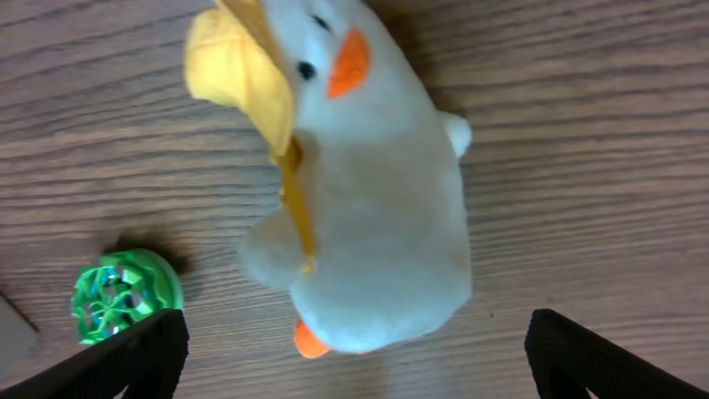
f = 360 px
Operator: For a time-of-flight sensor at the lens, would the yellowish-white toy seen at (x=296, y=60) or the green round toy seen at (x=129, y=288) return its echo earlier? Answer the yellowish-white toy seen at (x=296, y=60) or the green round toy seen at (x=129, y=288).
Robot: the yellowish-white toy
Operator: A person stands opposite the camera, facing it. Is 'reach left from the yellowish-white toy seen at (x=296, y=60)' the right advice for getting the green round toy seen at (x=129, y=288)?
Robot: no
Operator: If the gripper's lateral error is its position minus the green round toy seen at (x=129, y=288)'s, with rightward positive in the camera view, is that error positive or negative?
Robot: positive
